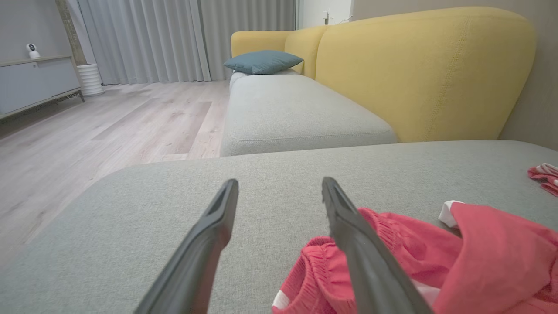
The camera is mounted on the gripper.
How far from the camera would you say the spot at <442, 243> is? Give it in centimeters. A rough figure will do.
17 cm
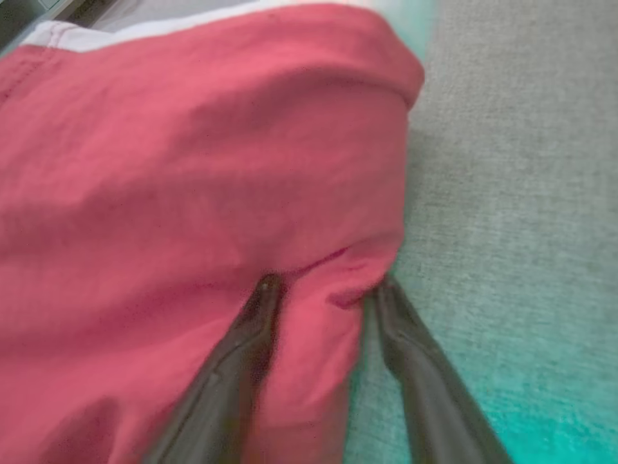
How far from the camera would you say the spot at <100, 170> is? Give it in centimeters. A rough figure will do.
10 cm
